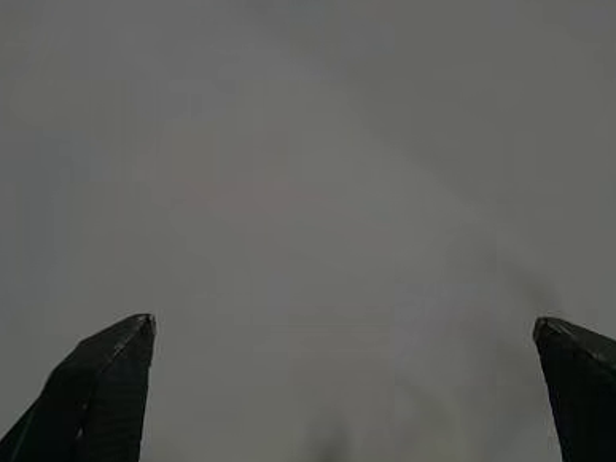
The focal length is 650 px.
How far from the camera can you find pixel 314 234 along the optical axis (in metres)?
0.283

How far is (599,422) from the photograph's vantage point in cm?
8.8

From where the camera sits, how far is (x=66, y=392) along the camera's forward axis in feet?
0.264

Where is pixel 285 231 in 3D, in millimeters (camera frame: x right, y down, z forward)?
(-10, 0, 282)

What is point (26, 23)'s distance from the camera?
0.367 m

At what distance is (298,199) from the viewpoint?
296mm

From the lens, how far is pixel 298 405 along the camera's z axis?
0.235 metres

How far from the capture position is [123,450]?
90 mm

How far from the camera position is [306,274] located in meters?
0.268

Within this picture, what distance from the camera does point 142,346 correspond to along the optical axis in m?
0.106
